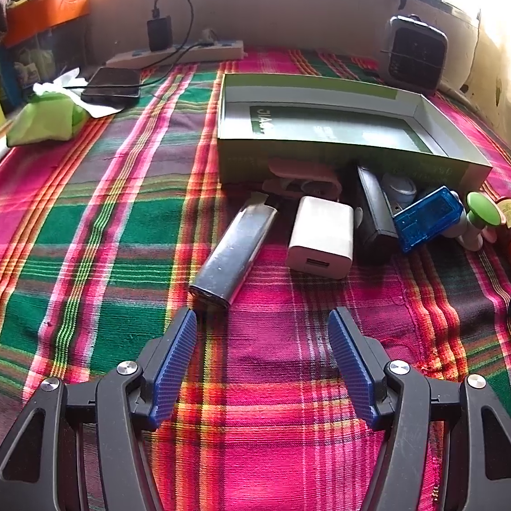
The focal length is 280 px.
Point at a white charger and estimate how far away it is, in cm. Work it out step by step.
Location: (321, 236)
Edges: (291, 231), (353, 244)
Apparent span = √((353 - 291)² + (244 - 231)²) = 63 px
Real span ≈ 3.2 cm
Depth = focal length × real span / apparent span = 280 × 3.2 / 63 = 14.2 cm
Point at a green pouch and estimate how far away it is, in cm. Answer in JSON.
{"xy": [49, 119], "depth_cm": 20.6}
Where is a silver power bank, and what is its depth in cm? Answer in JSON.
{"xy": [233, 250], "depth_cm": 14.3}
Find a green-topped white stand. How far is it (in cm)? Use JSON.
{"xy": [482, 214], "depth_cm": 14.6}
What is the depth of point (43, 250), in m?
0.148
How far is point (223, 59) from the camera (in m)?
0.411
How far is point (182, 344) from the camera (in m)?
0.096
